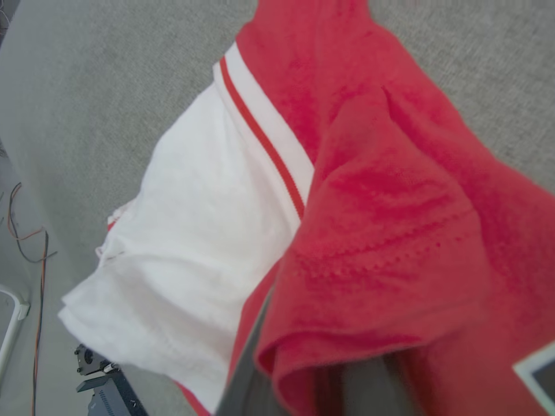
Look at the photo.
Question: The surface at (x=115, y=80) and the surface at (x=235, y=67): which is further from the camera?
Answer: The surface at (x=115, y=80) sits farther back.

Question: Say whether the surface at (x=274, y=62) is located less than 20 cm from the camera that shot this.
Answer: yes

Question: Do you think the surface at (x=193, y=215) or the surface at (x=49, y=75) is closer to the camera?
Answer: The surface at (x=193, y=215).

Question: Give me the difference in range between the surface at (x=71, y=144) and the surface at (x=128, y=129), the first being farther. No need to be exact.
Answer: 4 cm.

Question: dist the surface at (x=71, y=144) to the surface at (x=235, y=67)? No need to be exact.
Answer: They're about 16 cm apart.

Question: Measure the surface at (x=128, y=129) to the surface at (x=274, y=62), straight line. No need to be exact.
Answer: That's roughly 11 cm.

